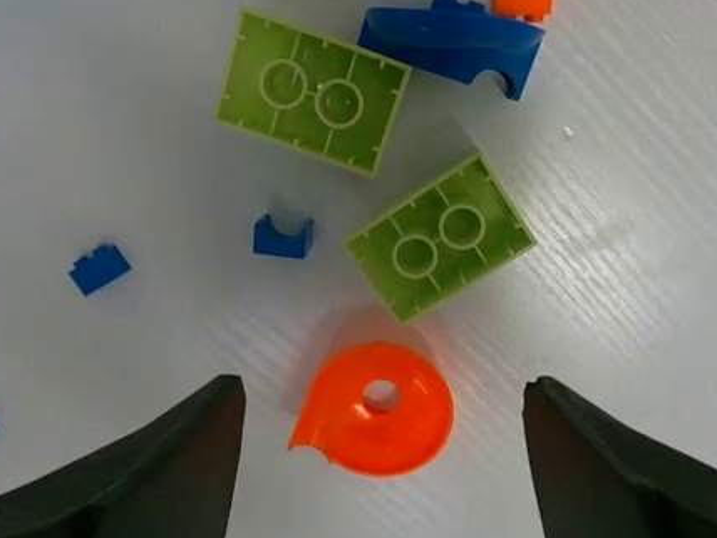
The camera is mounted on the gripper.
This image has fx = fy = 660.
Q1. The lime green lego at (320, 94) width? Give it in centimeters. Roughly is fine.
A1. 3 cm.

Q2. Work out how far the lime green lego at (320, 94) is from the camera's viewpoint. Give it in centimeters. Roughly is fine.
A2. 18 cm.

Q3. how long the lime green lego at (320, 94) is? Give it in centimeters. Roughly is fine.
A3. 5 cm.

